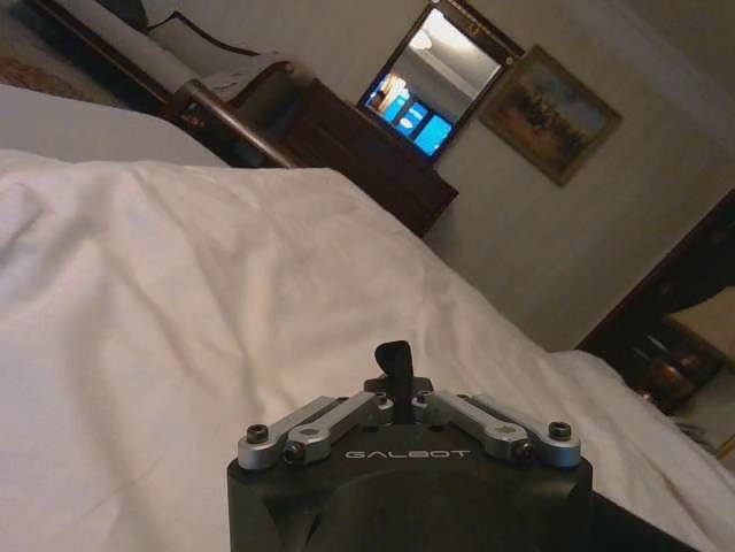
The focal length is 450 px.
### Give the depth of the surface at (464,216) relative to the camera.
The camera sees the surface at (464,216) at a depth of 3.39 m.

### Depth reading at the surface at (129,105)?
The surface at (129,105) appears at a camera distance of 2.88 m.

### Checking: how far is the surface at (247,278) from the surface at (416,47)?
The actual distance between the surface at (247,278) and the surface at (416,47) is close to 3.18 m.

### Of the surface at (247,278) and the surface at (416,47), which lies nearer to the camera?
Comparing the surface at (247,278) and the surface at (416,47), the smaller distance from the camera belongs to the surface at (247,278).

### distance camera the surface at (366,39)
In this image, the depth of the surface at (366,39) is roughly 3.13 m.

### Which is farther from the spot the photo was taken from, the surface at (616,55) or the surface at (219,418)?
Out of the surface at (616,55) and the surface at (219,418), the one further from the camera is the surface at (616,55).

